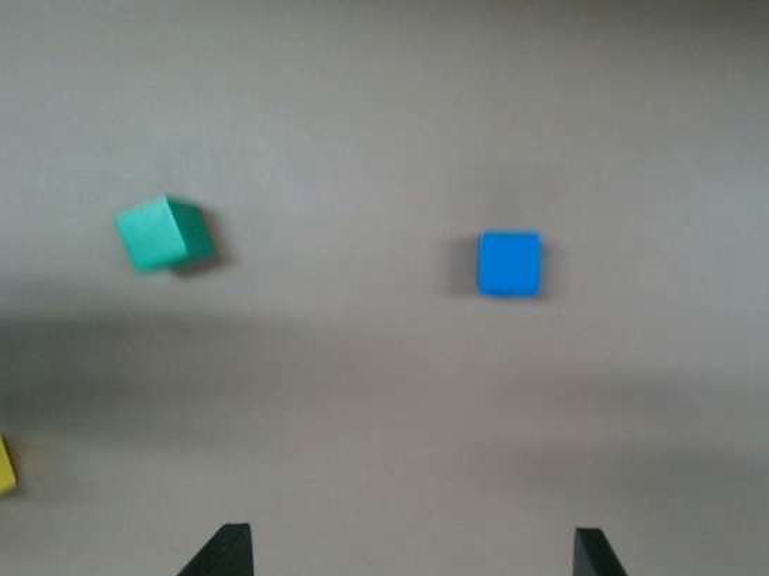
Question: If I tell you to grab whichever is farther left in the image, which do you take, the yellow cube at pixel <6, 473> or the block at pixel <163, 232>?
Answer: the yellow cube

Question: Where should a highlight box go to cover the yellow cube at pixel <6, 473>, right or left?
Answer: left

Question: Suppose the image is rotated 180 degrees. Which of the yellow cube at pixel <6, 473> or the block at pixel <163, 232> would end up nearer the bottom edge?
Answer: the block

